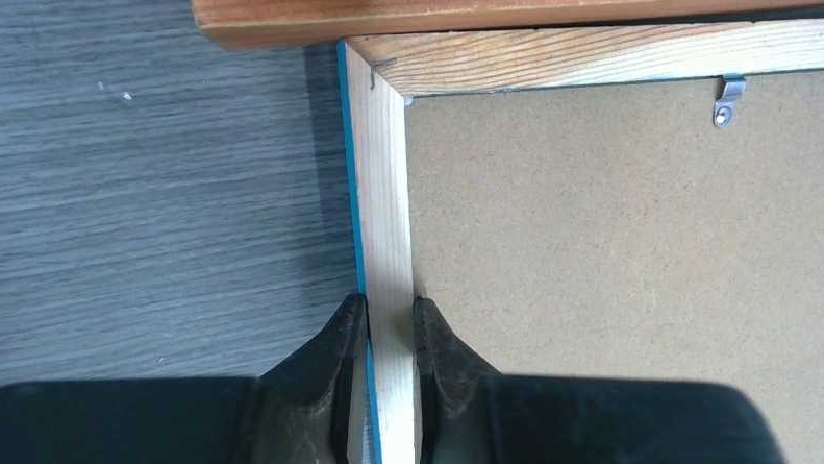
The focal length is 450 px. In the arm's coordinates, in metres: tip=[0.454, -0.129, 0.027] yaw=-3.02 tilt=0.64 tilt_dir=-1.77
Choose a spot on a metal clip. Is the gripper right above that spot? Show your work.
Metal clip: pixel (733, 82)
Spot straight below the gripper: (387, 307)
Error right in the picture ~ 0.115 m
Error up in the picture ~ 0.073 m
Picture right, in the arm's axes = (cos(yaw), sin(yaw)) = (cos(-3.02), sin(-3.02)) = (-0.993, -0.121)
Picture up, in the arm's axes = (-sin(yaw), cos(yaw)) = (0.121, -0.993)
Move = error right * picture right + error up * picture up = 0.115 * (-0.993, -0.121) + 0.073 * (0.121, -0.993) = (-0.105, -0.086) m
New position = tip + move = (0.454, -0.129) + (-0.105, -0.086) = (0.349, -0.215) m
Length of the move = sqrt((-0.105)**2 + (-0.086)**2) = 0.136 m
Lined up (within 0.02 m)? 0.136 >= 0.02, so no
